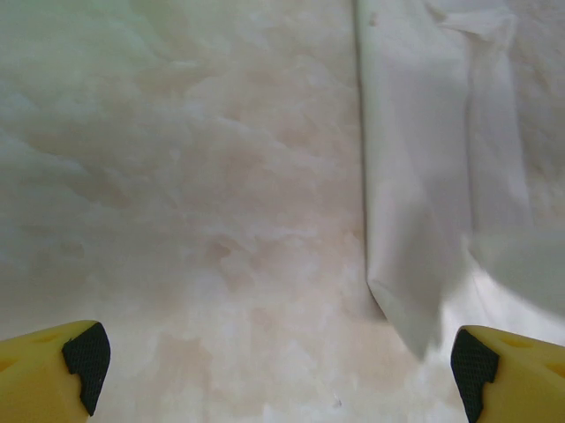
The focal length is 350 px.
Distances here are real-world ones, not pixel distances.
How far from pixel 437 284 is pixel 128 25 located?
0.813 ft

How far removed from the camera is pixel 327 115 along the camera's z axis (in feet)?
0.782

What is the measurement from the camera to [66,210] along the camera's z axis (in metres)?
0.153

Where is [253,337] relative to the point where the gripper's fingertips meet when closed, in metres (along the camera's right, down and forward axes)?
(-0.013, 0.030, 0.087)

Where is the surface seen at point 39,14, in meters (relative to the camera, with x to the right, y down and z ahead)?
(-0.114, -0.096, 0.166)

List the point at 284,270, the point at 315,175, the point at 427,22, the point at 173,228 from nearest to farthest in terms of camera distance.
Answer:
the point at 173,228
the point at 284,270
the point at 315,175
the point at 427,22

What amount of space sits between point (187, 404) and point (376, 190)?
0.174 meters

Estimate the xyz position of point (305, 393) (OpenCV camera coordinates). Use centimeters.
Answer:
(1.5, 9.7, 18.6)

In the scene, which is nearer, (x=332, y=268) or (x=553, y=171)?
(x=332, y=268)

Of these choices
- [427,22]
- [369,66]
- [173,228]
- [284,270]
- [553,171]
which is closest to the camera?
[173,228]

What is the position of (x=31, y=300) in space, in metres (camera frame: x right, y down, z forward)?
(-0.100, 0.035, 0.140)

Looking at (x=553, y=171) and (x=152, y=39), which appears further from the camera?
(x=553, y=171)

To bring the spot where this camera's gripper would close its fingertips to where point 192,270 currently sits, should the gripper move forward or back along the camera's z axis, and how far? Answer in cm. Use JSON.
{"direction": "forward", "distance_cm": 7.9}

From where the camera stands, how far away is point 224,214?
0.188 m

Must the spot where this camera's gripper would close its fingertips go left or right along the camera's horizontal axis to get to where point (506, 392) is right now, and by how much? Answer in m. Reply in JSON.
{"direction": "right", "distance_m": 0.049}

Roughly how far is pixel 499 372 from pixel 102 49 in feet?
0.685

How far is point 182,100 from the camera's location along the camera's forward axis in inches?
7.51

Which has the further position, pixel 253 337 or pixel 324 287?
pixel 324 287

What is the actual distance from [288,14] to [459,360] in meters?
0.238

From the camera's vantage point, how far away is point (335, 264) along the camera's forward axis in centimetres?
21.4

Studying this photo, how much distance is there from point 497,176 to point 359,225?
0.593ft

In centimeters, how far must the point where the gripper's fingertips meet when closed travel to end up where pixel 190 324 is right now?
8.7

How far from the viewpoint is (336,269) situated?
0.214 metres

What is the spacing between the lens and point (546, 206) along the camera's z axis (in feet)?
1.160

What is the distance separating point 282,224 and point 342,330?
0.073 metres

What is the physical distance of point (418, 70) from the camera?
299mm

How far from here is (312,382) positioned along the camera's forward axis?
190 mm
